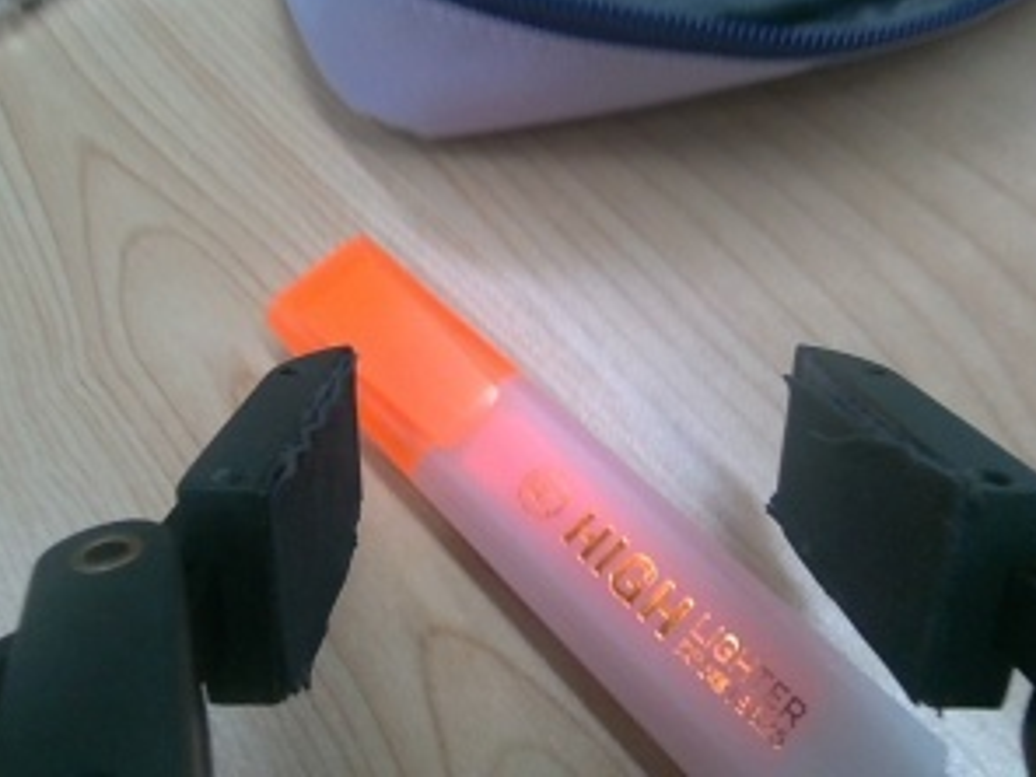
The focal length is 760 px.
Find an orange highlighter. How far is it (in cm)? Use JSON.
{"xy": [747, 698], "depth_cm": 9.4}
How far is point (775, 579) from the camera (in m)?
0.114
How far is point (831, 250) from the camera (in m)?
0.139
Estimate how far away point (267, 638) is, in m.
0.067
